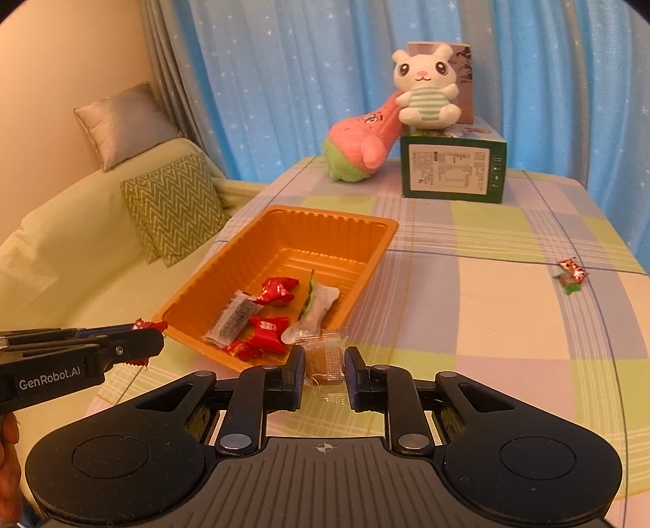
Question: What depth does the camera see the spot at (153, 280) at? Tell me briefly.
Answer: Somewhere near 42.5 in.

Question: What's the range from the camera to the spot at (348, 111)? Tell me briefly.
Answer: 34.1 in.

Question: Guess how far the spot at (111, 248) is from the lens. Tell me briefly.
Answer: The spot at (111, 248) sits about 41.8 in away.

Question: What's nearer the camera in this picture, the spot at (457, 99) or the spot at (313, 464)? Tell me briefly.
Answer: Going with the spot at (313, 464).

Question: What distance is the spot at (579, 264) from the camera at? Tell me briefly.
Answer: Its depth is about 13.8 in.

